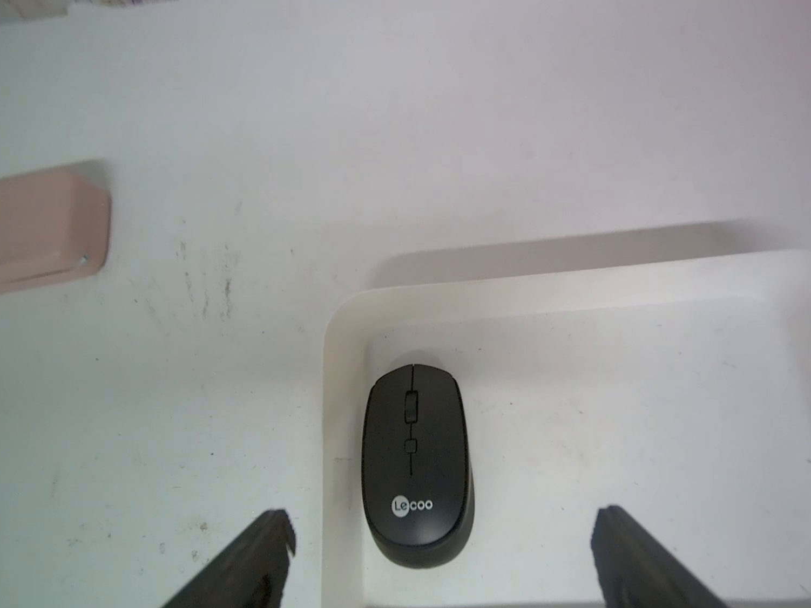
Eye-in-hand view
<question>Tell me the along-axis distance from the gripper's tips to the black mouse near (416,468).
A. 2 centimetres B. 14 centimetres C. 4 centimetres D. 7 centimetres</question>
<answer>D. 7 centimetres</answer>
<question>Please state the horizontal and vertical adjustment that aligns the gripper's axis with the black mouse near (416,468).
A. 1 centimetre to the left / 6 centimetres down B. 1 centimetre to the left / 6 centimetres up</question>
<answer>A. 1 centimetre to the left / 6 centimetres down</answer>
